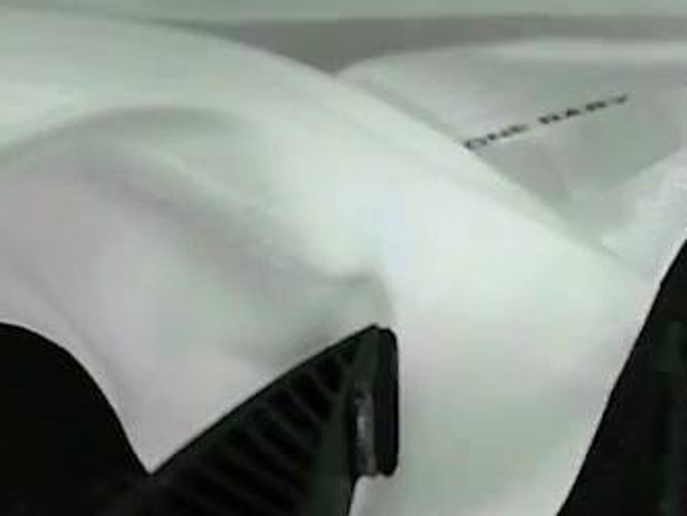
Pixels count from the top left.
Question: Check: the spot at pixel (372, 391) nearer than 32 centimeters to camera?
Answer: Yes

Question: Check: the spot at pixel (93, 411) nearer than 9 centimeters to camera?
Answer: No

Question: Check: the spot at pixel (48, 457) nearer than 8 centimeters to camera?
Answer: No

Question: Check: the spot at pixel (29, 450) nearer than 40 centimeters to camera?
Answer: Yes

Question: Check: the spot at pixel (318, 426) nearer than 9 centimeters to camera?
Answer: No

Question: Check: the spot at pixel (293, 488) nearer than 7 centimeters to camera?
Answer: No

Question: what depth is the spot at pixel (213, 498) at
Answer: 11.1 centimeters

